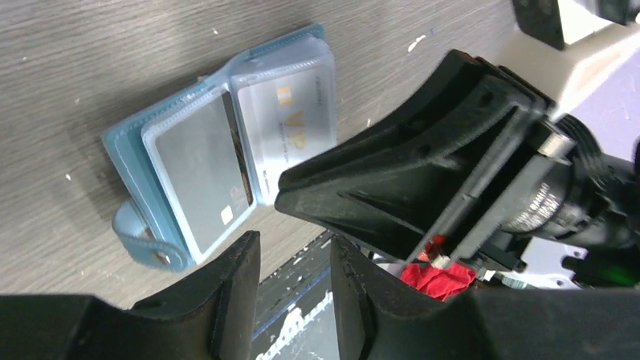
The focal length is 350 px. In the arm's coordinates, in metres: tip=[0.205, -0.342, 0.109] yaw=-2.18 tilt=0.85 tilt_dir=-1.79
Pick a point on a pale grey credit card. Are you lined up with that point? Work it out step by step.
Pale grey credit card: at (286, 104)
Going straight down, the gripper lands at: (202, 178)
Error right in the image ≈ 0.058 m
Error up in the image ≈ 0.028 m
Image right, in the arm's axes = (cos(yaw), sin(yaw)) = (cos(-2.18), sin(-2.18)) = (-0.572, -0.820)
Image up, in the arm's axes = (-sin(yaw), cos(yaw)) = (0.820, -0.572)
Move = error right * image right + error up * image up = 0.058 * (-0.572, -0.820) + 0.028 * (0.820, -0.572) = (-0.010, -0.064) m
Goal = tip + move = (0.205, -0.342) + (-0.010, -0.064) = (0.195, -0.406) m
Length of the move = sqrt((-0.010)^2 + (-0.064)^2) = 0.065 m
Lined up (within 0.02 m)? 0.065 >= 0.02, so no
